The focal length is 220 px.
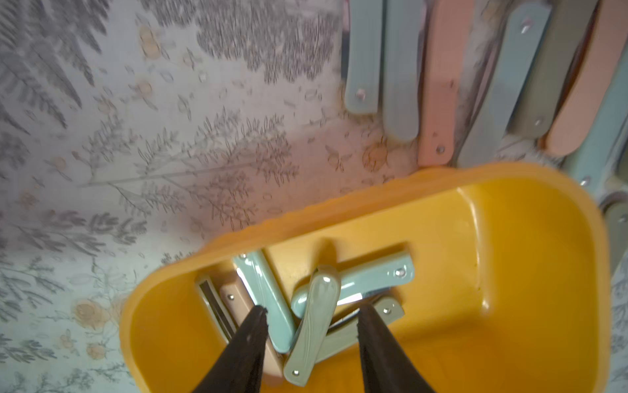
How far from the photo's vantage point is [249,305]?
0.17 meters

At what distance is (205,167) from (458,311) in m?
0.22

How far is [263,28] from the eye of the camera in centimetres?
13.9

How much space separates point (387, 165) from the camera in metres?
0.16

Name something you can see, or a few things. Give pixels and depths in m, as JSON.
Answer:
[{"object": "storage box", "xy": [512, 238], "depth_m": 0.148}, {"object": "topmost sage fruit knife", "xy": [311, 327], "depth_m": 0.170}]

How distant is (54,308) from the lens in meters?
0.19

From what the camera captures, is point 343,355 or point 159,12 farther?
point 343,355

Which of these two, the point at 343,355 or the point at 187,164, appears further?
the point at 343,355

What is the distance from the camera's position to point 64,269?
178mm

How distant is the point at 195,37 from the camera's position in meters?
0.14

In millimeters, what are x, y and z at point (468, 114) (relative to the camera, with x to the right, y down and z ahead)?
(104, -51, 150)

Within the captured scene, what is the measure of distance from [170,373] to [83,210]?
0.432 ft

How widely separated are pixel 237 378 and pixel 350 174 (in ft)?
0.41

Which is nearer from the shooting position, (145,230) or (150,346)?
(150,346)

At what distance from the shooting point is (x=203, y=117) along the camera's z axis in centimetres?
15.1

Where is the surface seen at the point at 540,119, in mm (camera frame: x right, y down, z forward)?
(144, -46, 143)

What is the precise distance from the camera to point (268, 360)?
7.16 inches

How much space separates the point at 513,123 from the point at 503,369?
0.16 m
